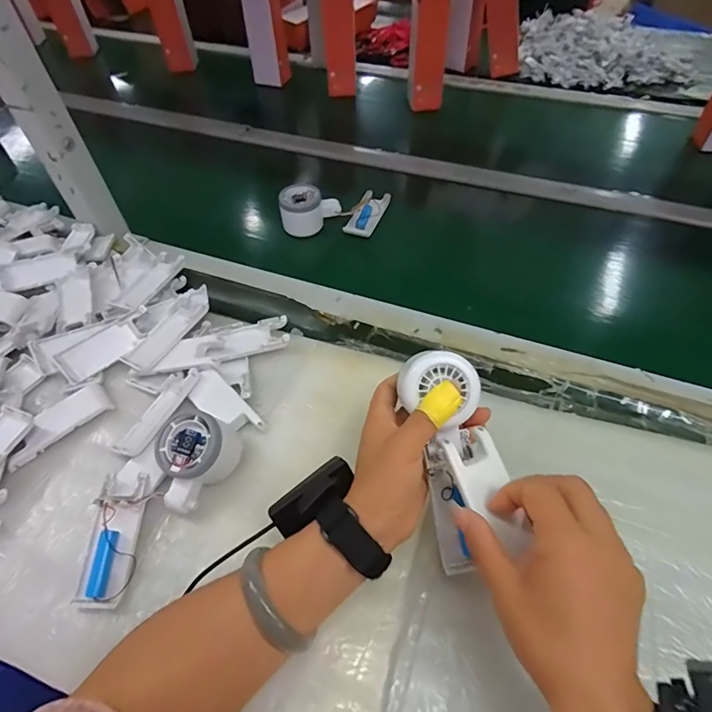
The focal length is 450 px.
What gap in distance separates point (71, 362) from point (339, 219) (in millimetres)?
389

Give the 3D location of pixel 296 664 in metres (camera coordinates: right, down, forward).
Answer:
(-0.043, 0.225, 0.330)

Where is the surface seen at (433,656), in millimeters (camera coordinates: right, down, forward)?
(57, 222, 335)

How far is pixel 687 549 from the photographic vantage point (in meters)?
0.376

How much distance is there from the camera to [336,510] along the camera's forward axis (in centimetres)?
31.3

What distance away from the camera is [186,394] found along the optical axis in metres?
0.459

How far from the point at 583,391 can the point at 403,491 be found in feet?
0.872

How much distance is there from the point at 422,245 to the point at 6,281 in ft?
3.756

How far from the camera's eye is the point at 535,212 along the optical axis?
1.311 m

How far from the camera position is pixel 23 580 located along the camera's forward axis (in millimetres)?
373

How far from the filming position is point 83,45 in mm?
1089

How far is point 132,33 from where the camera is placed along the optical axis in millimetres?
1239

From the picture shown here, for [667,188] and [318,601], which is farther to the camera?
[667,188]

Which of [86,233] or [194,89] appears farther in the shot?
[194,89]

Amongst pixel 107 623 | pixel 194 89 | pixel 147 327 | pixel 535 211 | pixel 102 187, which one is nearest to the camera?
pixel 107 623

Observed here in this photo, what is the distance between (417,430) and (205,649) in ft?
0.629

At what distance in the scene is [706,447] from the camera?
16.67 inches

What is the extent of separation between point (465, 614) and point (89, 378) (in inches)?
16.88

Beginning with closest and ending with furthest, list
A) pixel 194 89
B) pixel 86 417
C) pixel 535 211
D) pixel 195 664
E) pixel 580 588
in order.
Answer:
pixel 580 588, pixel 195 664, pixel 86 417, pixel 194 89, pixel 535 211

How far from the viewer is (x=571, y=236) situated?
1221mm

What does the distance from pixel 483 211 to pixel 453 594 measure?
1258mm

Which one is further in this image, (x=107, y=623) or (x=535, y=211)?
(x=535, y=211)

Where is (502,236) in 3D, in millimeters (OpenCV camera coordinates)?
(446, -363, 1380)
